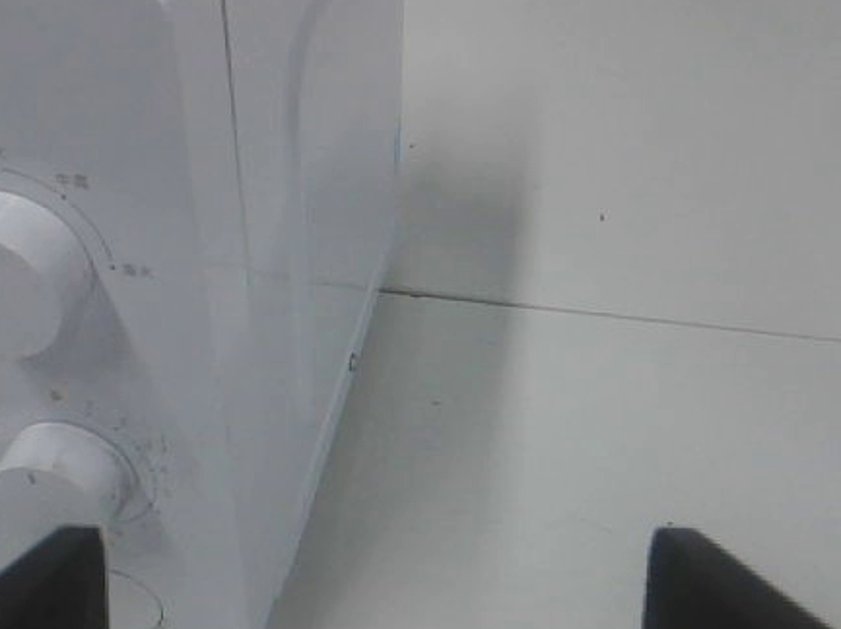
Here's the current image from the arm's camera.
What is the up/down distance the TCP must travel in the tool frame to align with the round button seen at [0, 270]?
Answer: up 0.009 m
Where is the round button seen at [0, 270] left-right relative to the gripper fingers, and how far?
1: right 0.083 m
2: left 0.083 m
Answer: 2
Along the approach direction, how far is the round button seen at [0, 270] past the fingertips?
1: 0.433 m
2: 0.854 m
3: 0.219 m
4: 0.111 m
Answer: 4
